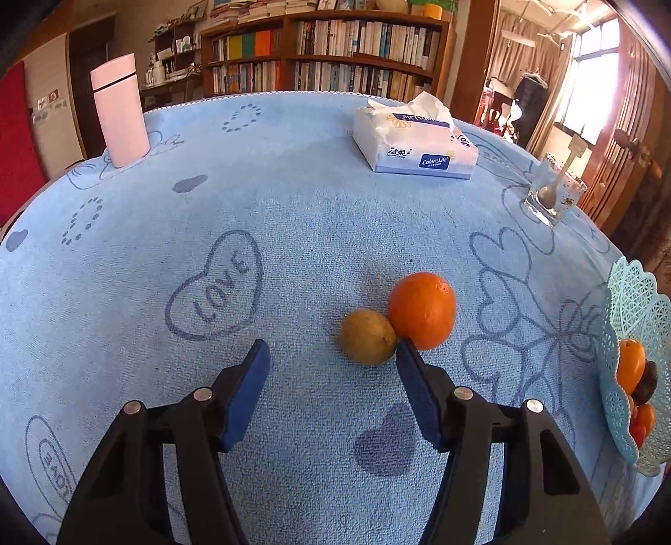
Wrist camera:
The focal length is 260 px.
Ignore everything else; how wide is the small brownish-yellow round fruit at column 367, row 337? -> In reality, the small brownish-yellow round fruit at column 367, row 337 is 0.027 m wide.
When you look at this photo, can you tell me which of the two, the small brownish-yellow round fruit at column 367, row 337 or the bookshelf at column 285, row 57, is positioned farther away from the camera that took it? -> Of the small brownish-yellow round fruit at column 367, row 337 and the bookshelf at column 285, row 57, the camera is farther from the bookshelf.
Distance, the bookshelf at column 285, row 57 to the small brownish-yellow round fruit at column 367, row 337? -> Measured point to point, the bookshelf at column 285, row 57 and the small brownish-yellow round fruit at column 367, row 337 are 1.540 m apart.
